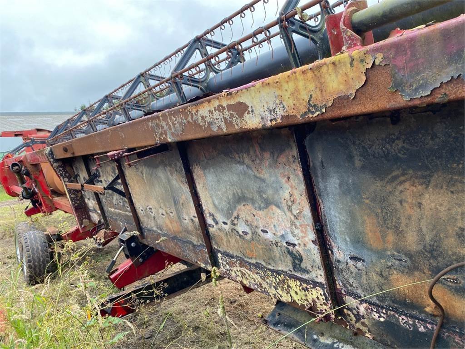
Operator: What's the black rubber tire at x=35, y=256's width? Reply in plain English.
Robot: The black rubber tire at x=35, y=256 is approximately 1.0 feet in width.
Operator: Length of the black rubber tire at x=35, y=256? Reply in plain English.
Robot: The longest visible dimension of the black rubber tire at x=35, y=256 is 1.8 feet.
